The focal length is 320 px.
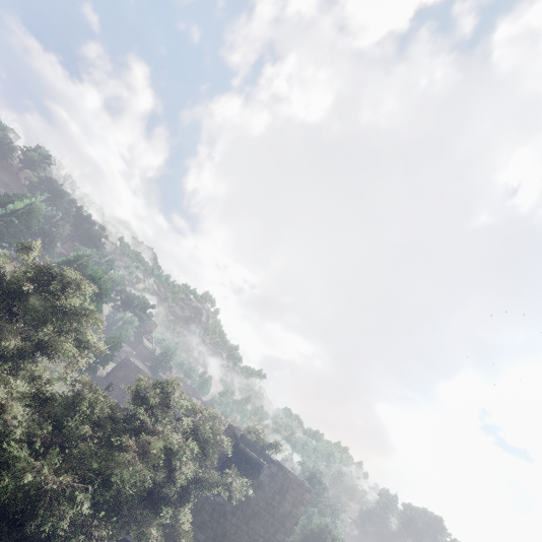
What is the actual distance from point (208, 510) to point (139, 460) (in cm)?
1375

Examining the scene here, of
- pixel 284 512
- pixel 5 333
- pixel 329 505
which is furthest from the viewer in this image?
pixel 329 505

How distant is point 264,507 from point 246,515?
1.30 m

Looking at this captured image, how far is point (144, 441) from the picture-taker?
10.8 meters

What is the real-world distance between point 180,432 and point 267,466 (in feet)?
35.0

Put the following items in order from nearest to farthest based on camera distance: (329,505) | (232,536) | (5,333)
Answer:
(5,333) → (232,536) → (329,505)

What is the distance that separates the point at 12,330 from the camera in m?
13.6

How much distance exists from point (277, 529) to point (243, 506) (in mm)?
3084

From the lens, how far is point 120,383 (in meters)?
50.1

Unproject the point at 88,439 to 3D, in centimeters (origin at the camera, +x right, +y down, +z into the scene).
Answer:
(-550, 516, 1003)

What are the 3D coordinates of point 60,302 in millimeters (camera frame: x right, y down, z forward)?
(-10491, 1653, 16770)

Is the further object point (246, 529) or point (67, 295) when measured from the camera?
point (246, 529)

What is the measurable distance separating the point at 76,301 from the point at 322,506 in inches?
1722

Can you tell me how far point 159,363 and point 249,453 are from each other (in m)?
60.5

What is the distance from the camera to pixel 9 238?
40541 millimetres

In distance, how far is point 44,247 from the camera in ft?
182

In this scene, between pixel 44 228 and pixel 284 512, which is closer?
pixel 284 512

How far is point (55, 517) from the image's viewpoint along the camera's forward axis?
7.76m

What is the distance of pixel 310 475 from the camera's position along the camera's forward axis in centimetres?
4431

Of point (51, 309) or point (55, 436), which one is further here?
point (51, 309)

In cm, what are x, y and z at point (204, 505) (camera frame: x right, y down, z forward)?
(-427, 1533, 2098)

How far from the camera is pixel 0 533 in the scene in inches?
340

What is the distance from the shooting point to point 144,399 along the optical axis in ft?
45.6
